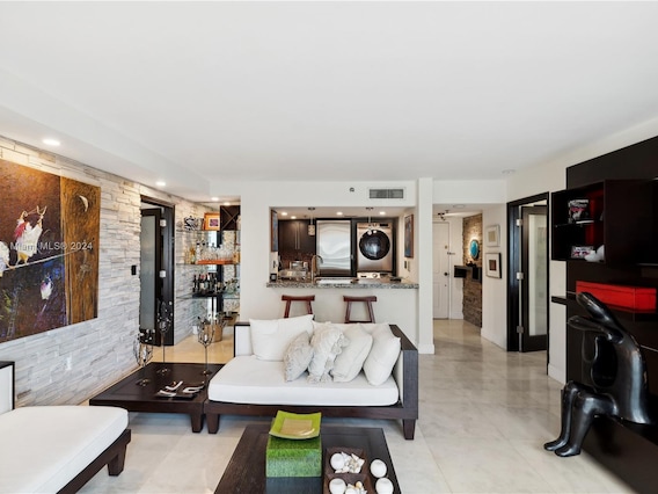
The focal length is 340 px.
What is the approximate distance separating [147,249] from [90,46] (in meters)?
3.96

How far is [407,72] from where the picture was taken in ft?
6.80

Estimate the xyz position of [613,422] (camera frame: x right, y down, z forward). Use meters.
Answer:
(1.86, 1.15, 2.34)

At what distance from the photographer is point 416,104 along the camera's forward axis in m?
2.53

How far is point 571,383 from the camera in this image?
255cm

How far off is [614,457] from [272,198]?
4.60 meters

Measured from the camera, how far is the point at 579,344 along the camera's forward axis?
130 inches

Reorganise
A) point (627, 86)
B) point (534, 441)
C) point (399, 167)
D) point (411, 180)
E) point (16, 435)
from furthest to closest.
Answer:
point (411, 180) > point (399, 167) > point (534, 441) > point (627, 86) > point (16, 435)

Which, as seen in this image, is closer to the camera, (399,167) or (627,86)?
(627,86)

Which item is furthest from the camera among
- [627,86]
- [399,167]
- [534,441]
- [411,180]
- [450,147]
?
[411,180]

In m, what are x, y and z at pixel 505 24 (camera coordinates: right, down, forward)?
(0.83, -1.04, 1.66)

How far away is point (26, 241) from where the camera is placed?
105 inches

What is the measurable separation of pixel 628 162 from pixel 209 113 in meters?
3.45

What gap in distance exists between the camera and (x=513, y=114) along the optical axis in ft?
8.97

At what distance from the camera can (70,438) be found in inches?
74.4

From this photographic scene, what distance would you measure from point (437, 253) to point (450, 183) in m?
2.58

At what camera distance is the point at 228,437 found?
106 inches

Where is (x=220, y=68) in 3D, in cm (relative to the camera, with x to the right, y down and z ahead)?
(-64, -105, 200)

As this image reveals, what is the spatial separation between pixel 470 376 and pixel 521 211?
8.49 feet

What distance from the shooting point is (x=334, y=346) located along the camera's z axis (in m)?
2.95

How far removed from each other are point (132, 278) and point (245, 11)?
3.66m

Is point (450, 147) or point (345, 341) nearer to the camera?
point (345, 341)

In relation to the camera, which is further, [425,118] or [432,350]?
[432,350]
